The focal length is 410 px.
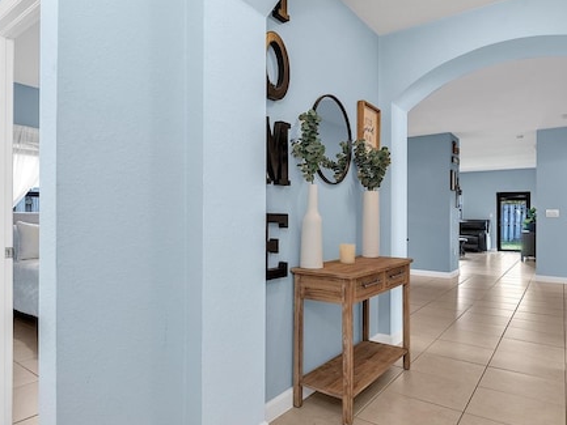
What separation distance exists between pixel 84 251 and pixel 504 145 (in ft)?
32.0

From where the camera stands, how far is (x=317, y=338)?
103 inches

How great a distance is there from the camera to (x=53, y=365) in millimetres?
1182

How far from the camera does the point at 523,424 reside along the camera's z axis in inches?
89.3

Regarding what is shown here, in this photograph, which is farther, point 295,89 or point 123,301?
point 295,89

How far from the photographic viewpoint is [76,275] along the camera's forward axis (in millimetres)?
1229

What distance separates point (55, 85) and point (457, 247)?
7784 mm

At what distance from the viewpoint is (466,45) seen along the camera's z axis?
3204 mm

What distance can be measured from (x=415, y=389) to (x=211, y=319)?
1.66m

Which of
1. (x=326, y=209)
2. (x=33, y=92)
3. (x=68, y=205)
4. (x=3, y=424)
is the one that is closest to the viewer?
(x=68, y=205)

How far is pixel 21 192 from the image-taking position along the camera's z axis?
4.34 m

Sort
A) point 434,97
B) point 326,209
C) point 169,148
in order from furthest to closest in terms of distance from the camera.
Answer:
point 434,97 → point 326,209 → point 169,148

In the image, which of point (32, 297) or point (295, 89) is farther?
point (32, 297)

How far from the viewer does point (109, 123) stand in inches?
52.1

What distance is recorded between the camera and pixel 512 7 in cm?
305

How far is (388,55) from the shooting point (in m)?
3.52

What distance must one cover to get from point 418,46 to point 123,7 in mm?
2643

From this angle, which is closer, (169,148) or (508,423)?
(169,148)

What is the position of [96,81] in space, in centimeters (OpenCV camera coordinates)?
(-62, -44, 129)

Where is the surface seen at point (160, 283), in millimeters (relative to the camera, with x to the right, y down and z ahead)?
(-474, 271, 1514)

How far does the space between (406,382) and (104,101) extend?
2.48 m

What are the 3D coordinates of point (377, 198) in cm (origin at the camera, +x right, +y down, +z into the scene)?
(65, -10, 300)

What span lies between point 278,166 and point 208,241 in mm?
738
